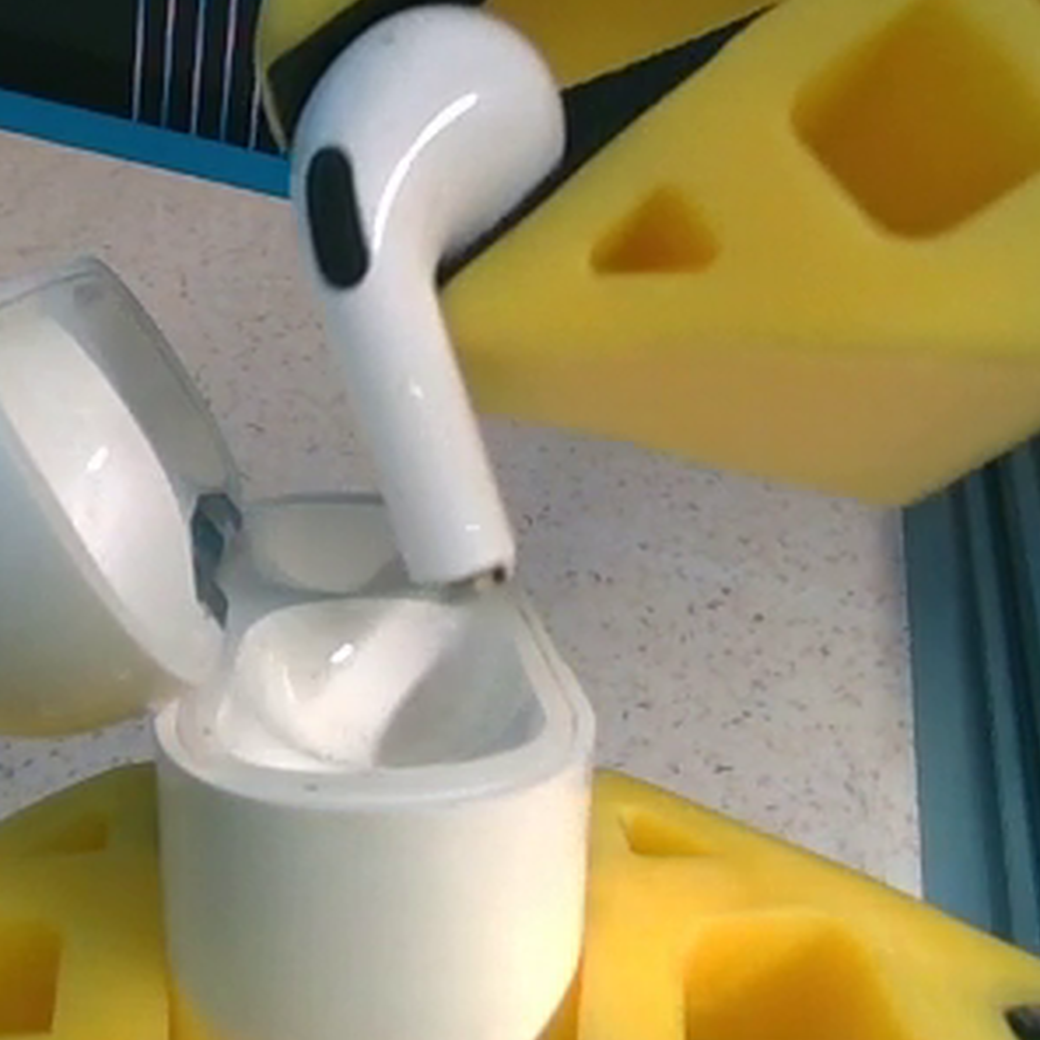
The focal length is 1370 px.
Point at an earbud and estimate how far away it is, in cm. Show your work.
Location: (407, 271)
Endpoints: (385, 508), (445, 7)
Apparent size = √((445 − 385)² + (508 − 7)²) = 505 px
Actual size ≈ 2.7 cm
Distance = focal length × actual size / apparent size = 1370 × 2.7 / 505 = 7.3 cm
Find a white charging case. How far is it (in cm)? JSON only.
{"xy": [372, 901], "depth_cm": 5.6}
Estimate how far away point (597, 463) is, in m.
0.541
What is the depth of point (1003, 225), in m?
0.065
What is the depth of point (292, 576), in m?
0.074
